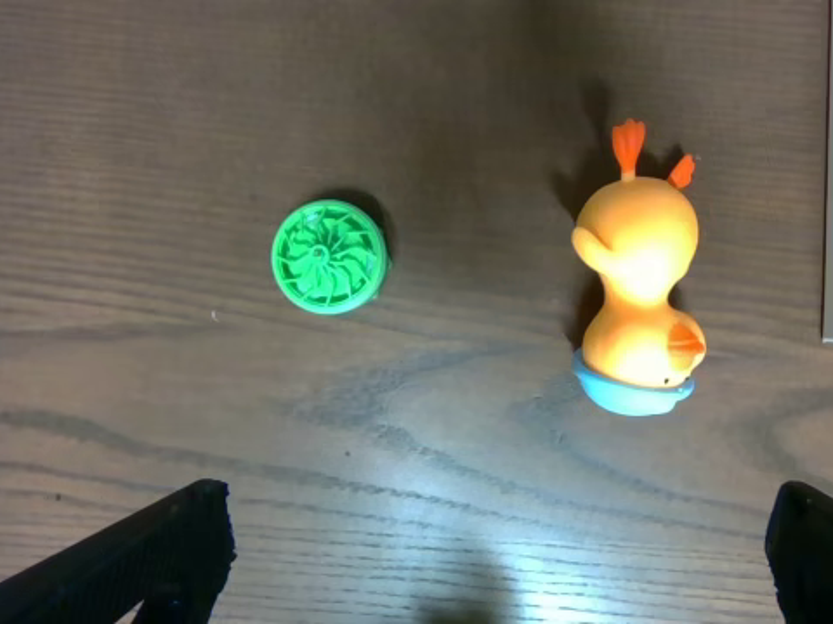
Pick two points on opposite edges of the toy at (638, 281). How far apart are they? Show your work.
Actual size ≈ 12.3 cm
Opposite edges: (636, 122), (640, 415)
Size in pixels = √((640 - 636)² + (415 - 122)²) = 293 px
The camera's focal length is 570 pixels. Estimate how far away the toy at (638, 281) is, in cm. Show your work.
Distance from the camera = focal length · actual size / size in pixels = 570 · 12.3 / 293 = 23.9 cm
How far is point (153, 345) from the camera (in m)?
0.280
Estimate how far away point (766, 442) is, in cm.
28.2
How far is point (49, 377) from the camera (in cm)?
28.0
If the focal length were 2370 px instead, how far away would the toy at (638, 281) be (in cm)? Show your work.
Distance from the camera = focal length · actual size / size in pixels = 2370 · 12.3 / 293 = 99.5 cm
